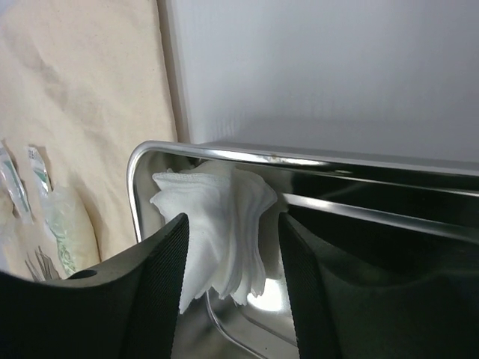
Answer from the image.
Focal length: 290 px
Q1. How far are you from the cloth at 85,93? Measure from the fingertips.
A1. The straight-line distance between the gripper tips and the cloth at 85,93 is 18.3 cm.

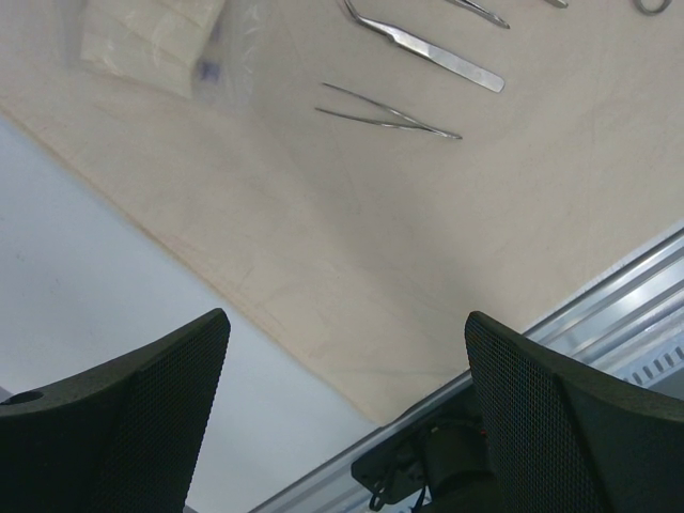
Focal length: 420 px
Q2. How far are you from the tweezers at 414,125? Measure from the fingertips.
A2. The straight-line distance between the gripper tips and the tweezers at 414,125 is 18.3 cm.

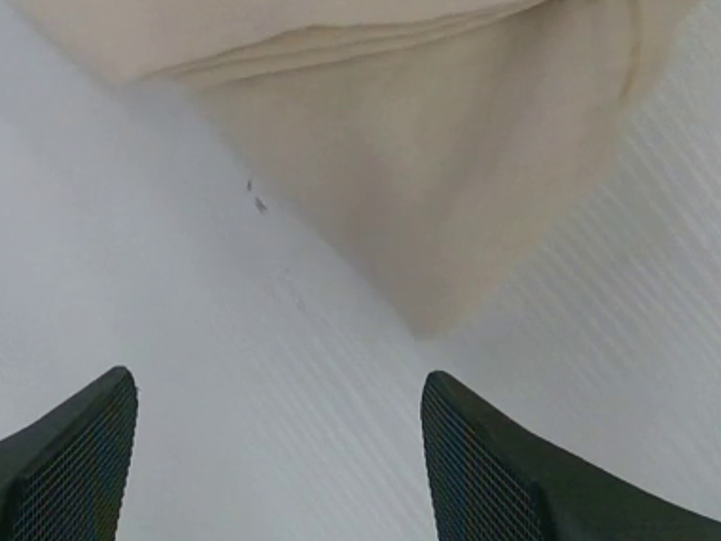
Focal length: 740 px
Q3. How far are you from the cloth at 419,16? Measure from the fingertips.
A3. The straight-line distance between the gripper tips and the cloth is 14.3 cm.

